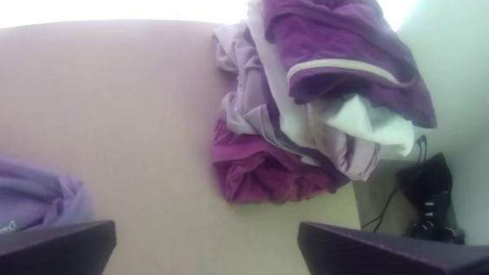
1. Estimate the distance that separates the reddish garment @ (265,175) and the cloth @ (345,56). Round it. Say it as you would aloud.
Eighteen centimetres
2. Please work out how wide the reddish garment @ (265,175) is. Round it. Say it as you would aloud.
Seven centimetres
3. Okay, and how long is the reddish garment @ (265,175)? Round it. Say it as you would aloud.
Fourteen centimetres
